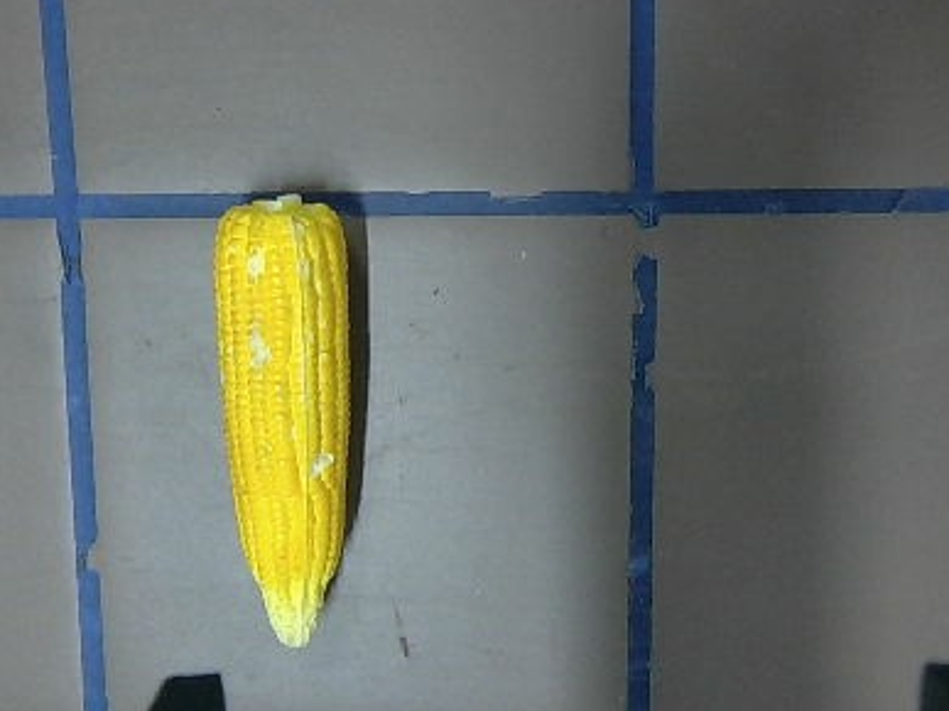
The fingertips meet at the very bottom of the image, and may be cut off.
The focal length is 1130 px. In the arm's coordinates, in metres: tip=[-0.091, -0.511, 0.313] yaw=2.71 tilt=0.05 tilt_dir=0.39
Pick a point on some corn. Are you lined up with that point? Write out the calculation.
Corn: pixel (280, 266)
Going straight down, the gripper lands at: (531, 317)
Offset right in the picture ≈ -0.096 m
Offset up in the picture ≈ 0.029 m
Picture right, in the arm's axes = (cos(yaw), sin(yaw)) = (cos(2.71), sin(2.71)) = (-0.908, 0.418)
Picture up, in the arm's axes = (-sin(yaw), cos(yaw)) = (-0.418, -0.908)
Move = offset right × picture right + offset up × picture up = -0.096 × (-0.908, 0.418) + 0.029 × (-0.418, -0.908) = (0.075, -0.066) m
Target = tip + move = (-0.091, -0.511) + (0.075, -0.066) = (-0.016, -0.577) m
Distance to move = √(0.075² + (-0.066)²) = 0.100 m
Lined up (within 0.02 m)? 0.100 ≥ 0.02, so no
